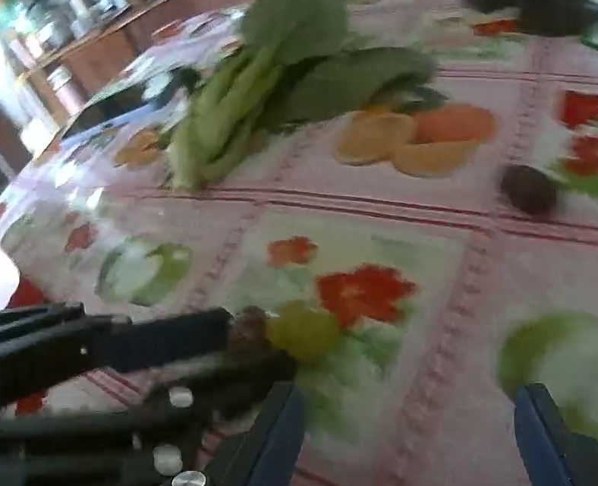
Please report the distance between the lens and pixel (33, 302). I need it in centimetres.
26.4 centimetres
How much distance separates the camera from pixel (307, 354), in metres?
0.163 metres
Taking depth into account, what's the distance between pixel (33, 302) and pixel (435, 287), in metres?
0.244 metres
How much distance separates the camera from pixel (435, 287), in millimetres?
170 millimetres
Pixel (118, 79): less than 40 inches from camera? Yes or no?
yes
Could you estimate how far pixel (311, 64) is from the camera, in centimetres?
31.3 centimetres
